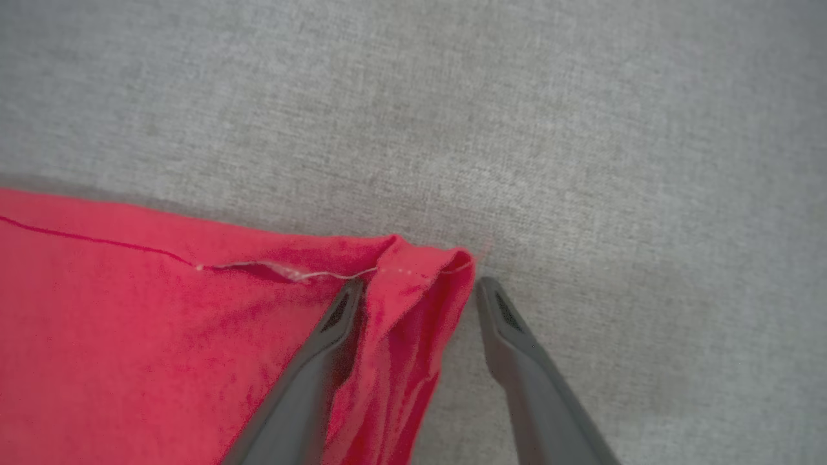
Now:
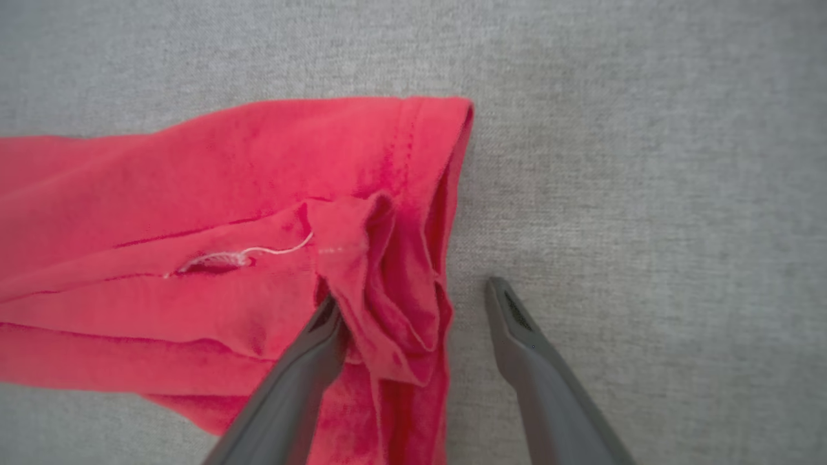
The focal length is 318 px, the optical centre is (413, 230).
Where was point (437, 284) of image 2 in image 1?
moved
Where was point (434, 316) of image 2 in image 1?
moved
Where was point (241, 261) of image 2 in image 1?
moved
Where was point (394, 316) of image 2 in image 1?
moved
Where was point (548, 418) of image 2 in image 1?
on the gripper
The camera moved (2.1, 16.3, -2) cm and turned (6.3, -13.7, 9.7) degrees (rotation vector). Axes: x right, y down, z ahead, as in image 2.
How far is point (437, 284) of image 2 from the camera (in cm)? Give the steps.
Match in image 1: it moved, so can't triangulate
Depth ≈ 9.2 cm
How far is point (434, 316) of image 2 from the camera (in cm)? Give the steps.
Match in image 1: it moved, so can't triangulate
Depth ≈ 8.8 cm
